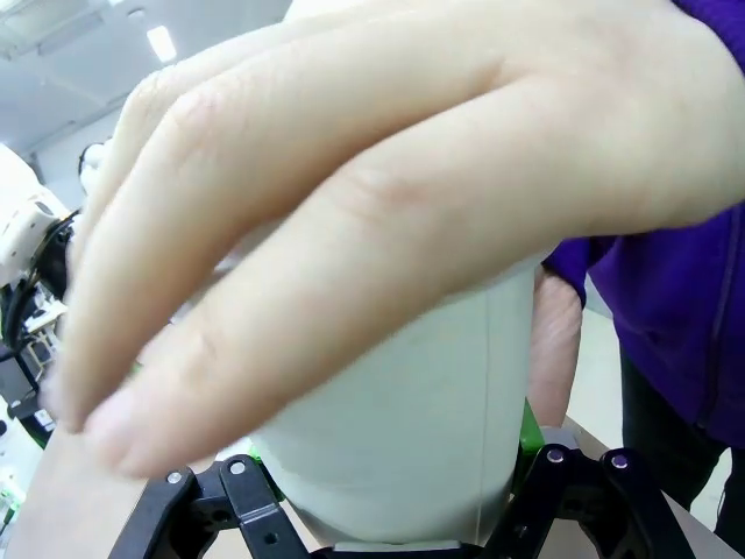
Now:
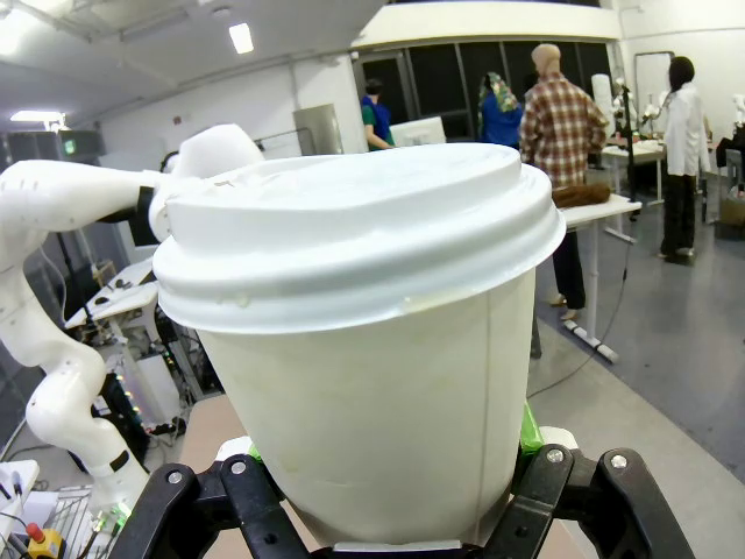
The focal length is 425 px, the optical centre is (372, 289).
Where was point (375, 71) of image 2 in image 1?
hidden
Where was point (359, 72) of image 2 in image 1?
hidden
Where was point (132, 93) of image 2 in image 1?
[62, 117]
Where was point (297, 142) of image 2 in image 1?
hidden
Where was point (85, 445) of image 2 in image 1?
out of view
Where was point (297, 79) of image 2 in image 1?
hidden
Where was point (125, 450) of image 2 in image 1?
[6, 415]
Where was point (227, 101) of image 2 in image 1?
hidden
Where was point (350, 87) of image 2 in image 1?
hidden
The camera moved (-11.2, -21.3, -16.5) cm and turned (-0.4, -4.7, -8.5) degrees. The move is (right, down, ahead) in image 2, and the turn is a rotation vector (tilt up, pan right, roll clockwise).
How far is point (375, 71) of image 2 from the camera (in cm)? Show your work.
Match in image 1: hidden, so can't triangulate
Depth: about 580.7 cm
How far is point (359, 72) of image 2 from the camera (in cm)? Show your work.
Match in image 1: hidden, so can't triangulate
Depth: about 579.2 cm
